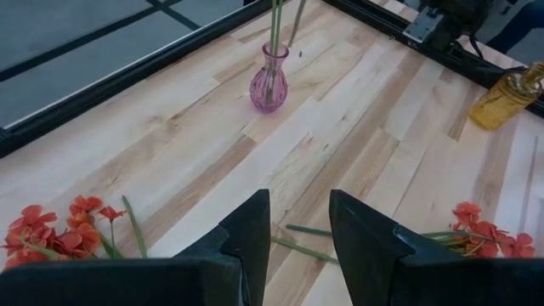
Q1. what depth is the amber vase near x=509, y=94 at
In inches, please. Leave out the unit.
A1. 18.8

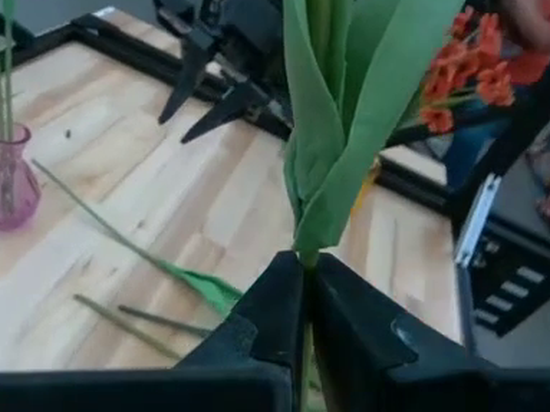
Q2. what depth is the green stem near x=308, y=256 at
In inches, please. Leave out the unit.
A2. 4.1

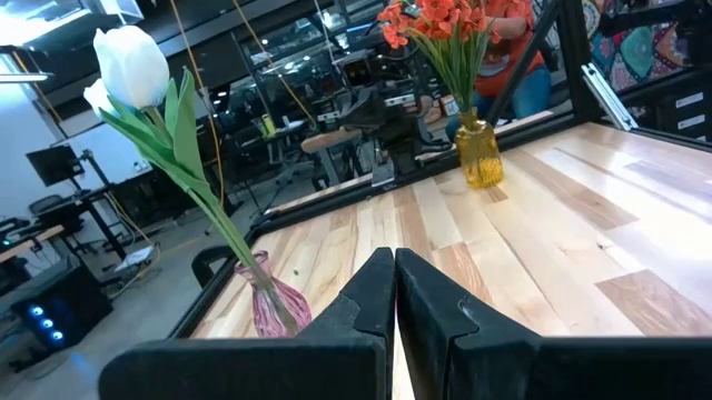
Q3. what depth is the yellow vase near x=478, y=153 at
In inches, please. Leave out the unit.
A3. 23.0

